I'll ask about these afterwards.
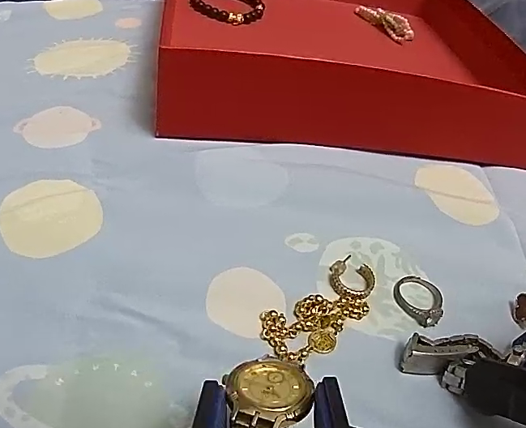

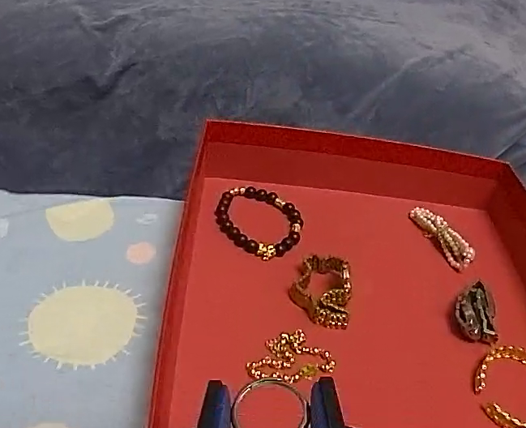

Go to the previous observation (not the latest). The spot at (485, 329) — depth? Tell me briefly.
The depth of the spot at (485, 329) is 0.189m.
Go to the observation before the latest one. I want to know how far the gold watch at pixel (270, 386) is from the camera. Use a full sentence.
Seen from the camera, the gold watch at pixel (270, 386) lies at a depth of 0.120m.
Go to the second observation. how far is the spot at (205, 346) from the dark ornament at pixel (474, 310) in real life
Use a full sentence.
The spot at (205, 346) lies at a distance from the dark ornament at pixel (474, 310) of about 0.163m.
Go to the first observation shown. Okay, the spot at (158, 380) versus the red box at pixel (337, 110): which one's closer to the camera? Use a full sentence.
Between the spot at (158, 380) and the red box at pixel (337, 110), the one more in the foreground is the spot at (158, 380).
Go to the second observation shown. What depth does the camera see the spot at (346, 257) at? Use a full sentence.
The distance from the camera to the spot at (346, 257) is 0.325m.
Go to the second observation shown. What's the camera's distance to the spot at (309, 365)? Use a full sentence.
From the look of it, the spot at (309, 365) is 0.252m from the camera.
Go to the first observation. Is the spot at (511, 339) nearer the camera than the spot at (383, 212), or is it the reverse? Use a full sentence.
Between the spot at (383, 212) and the spot at (511, 339), the nearer to the camera turns out to be the spot at (511, 339).
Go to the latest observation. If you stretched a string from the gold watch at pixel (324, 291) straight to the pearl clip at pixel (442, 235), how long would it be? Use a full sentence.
The direct distance between the gold watch at pixel (324, 291) and the pearl clip at pixel (442, 235) works out to 0.105m.
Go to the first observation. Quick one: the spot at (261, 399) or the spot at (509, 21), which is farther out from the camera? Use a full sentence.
Between the spot at (509, 21) and the spot at (261, 399), the greater distance from the camera belongs to the spot at (509, 21).
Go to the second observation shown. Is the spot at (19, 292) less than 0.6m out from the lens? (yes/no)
Yes
